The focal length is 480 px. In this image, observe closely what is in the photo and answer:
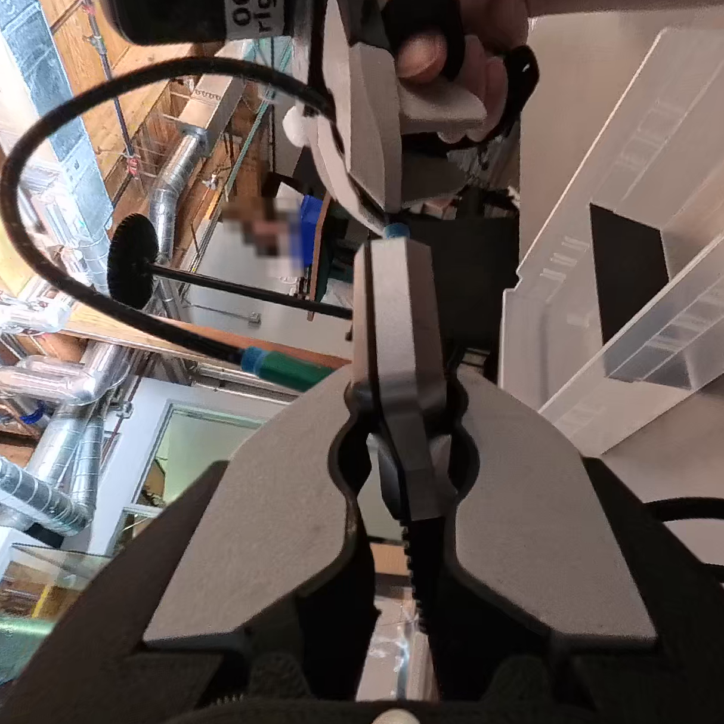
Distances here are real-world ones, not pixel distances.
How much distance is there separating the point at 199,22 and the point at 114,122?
15.869 ft

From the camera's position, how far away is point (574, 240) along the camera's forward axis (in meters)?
0.483

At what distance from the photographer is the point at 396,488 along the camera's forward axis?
110 mm

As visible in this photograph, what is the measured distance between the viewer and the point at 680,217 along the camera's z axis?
1.386 ft

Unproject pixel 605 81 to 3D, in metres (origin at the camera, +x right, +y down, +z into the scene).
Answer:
(0.385, -0.428, 0.749)

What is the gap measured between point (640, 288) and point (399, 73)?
1.015ft

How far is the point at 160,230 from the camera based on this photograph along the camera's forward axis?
445.8cm

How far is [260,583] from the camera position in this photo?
0.228 ft

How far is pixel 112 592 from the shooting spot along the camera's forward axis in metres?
0.070

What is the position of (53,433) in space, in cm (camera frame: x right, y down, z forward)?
(-200.4, 51.1, 341.9)

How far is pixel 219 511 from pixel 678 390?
37.9 centimetres

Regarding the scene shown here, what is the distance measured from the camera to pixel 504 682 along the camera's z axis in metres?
0.052

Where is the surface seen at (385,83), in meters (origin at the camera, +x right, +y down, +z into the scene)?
(0.011, -0.095, 0.177)

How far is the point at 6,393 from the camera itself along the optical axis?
10.772ft

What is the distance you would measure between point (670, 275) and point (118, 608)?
48.0 centimetres

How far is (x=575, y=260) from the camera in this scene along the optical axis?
50.0cm
